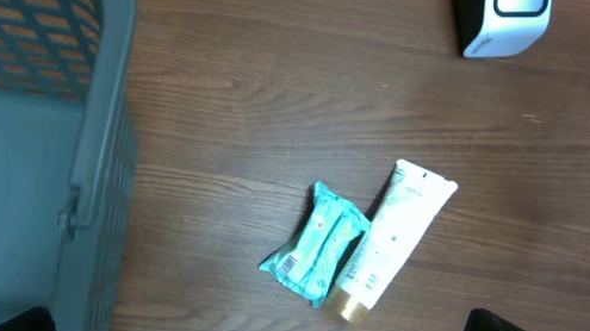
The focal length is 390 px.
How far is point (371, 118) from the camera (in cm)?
50.4
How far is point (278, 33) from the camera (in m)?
0.51
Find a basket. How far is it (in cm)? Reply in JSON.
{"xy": [4, 150], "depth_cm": 44.8}
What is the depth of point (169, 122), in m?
0.48
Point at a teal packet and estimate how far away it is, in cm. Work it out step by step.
Location: (300, 264)
Edges: (288, 288), (348, 200)
Apparent span = sqrt((348 - 288)**2 + (288 - 200)**2) = 107 px
Actual span ~ 12.3 cm
Distance = focal length * actual span / apparent span = 390 * 12.3 / 107 = 44.8 cm
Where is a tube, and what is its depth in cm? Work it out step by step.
Location: (420, 192)
Edges: (351, 322), (428, 171)
Apparent span = sqrt((428 - 351)**2 + (322 - 171)**2) = 169 px
Actual span ~ 20.3 cm
Distance = focal length * actual span / apparent span = 390 * 20.3 / 169 = 46.8 cm
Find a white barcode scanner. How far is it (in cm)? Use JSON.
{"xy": [502, 2], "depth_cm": 46.7}
